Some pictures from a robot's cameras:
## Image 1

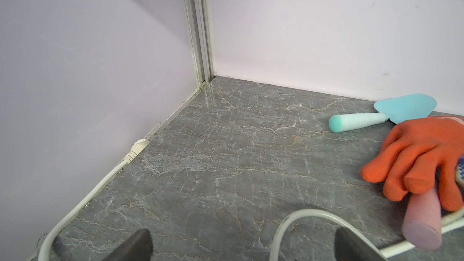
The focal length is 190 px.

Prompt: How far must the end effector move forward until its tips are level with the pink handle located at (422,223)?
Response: 4.9 cm

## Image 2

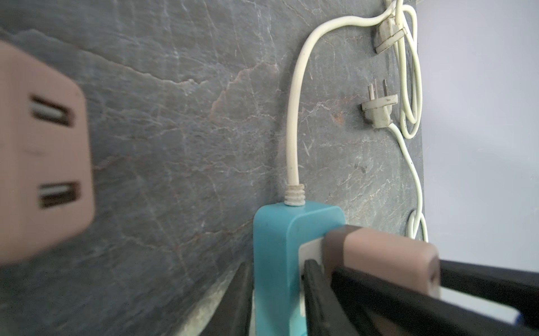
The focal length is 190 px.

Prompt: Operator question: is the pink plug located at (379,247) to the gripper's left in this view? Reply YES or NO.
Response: NO

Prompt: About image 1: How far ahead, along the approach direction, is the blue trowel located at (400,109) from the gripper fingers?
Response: 24.2 cm

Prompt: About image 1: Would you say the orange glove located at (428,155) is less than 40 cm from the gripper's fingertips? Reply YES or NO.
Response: YES

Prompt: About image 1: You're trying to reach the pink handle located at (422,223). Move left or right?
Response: right

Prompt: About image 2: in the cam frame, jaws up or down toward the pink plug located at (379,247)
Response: up

